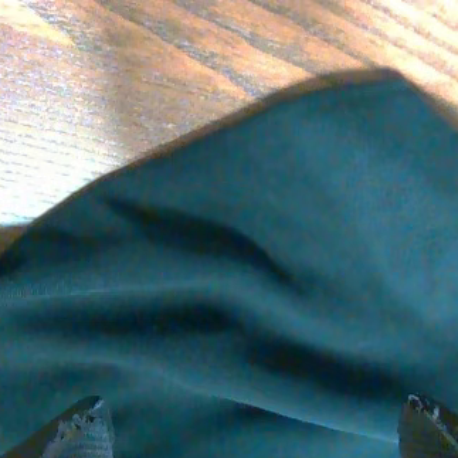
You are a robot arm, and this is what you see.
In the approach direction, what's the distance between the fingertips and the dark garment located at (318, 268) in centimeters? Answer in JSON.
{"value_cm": 14.3}
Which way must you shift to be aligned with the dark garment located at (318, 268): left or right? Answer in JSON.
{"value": "right"}
